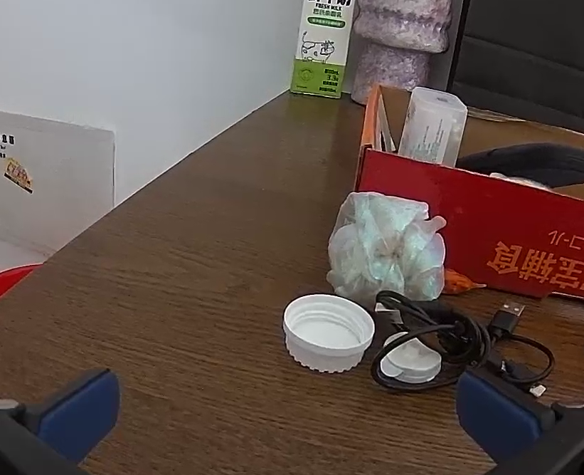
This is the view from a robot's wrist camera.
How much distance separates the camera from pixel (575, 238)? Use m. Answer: 0.286 m.
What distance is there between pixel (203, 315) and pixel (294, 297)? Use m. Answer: 0.053 m.
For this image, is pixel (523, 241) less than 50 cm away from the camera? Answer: Yes.
